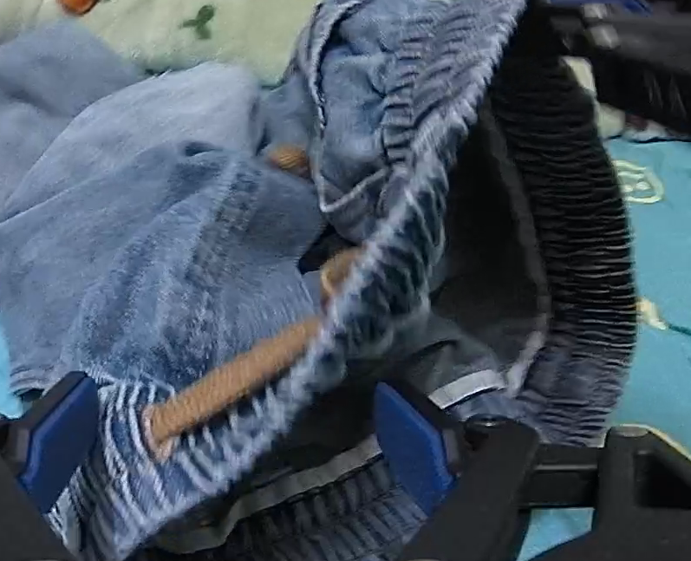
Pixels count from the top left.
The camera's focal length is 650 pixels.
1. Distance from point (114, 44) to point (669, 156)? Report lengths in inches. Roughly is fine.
23
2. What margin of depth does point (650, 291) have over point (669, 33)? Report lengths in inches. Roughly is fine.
12
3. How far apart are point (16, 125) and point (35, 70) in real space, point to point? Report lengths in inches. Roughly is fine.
2
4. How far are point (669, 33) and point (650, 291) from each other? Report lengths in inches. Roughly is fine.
14
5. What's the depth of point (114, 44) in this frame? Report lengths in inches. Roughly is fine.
23
